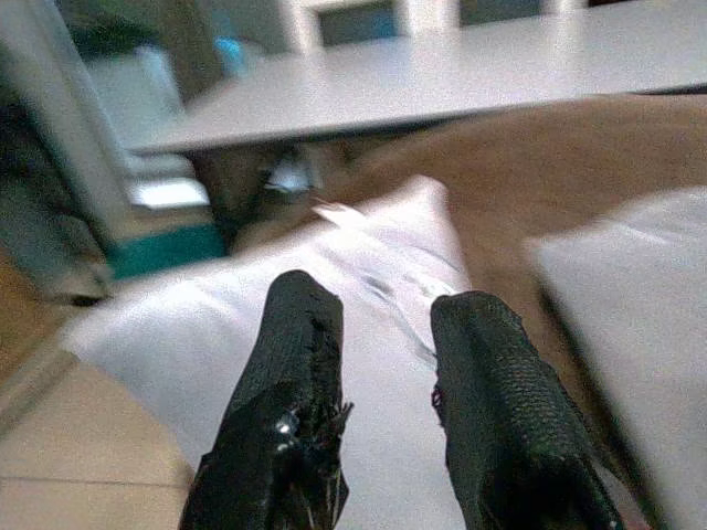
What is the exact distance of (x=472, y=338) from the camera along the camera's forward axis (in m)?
0.08

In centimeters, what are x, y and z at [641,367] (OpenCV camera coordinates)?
(21.9, 8.2, 34.1)

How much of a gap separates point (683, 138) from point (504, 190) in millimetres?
178

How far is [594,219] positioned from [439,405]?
16.84 inches

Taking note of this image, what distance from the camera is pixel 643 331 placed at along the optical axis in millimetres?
347

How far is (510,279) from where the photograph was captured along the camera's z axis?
0.45 metres

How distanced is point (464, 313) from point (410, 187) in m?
0.40

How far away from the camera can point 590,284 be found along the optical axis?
378mm

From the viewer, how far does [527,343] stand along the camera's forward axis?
7.3 cm

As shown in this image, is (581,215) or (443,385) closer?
(443,385)

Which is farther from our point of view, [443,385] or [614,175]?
[614,175]

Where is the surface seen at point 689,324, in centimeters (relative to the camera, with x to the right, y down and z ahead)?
(25.4, 4.9, 33.8)

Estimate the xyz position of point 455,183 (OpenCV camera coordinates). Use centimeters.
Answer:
(10.7, -8.0, 47.2)

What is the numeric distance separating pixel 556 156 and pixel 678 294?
0.603ft

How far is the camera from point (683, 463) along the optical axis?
1.046 feet

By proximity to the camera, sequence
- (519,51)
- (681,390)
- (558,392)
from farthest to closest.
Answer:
(519,51), (681,390), (558,392)

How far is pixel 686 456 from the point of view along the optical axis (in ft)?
1.04

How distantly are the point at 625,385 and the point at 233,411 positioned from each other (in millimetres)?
370

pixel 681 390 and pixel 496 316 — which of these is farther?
pixel 681 390

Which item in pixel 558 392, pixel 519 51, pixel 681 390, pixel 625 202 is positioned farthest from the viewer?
pixel 519 51

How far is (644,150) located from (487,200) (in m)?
0.16

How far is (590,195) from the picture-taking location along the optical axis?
1.470 feet

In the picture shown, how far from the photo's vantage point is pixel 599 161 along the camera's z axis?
1.492 ft
